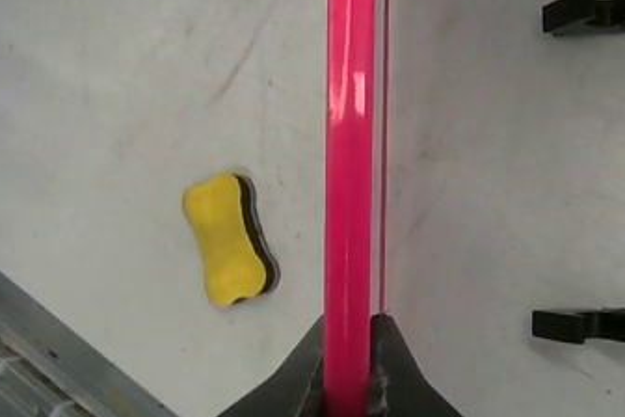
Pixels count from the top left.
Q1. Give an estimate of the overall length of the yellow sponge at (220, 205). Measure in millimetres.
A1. 70 mm

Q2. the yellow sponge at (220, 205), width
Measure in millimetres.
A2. 36 mm

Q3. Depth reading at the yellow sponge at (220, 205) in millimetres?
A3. 408 mm

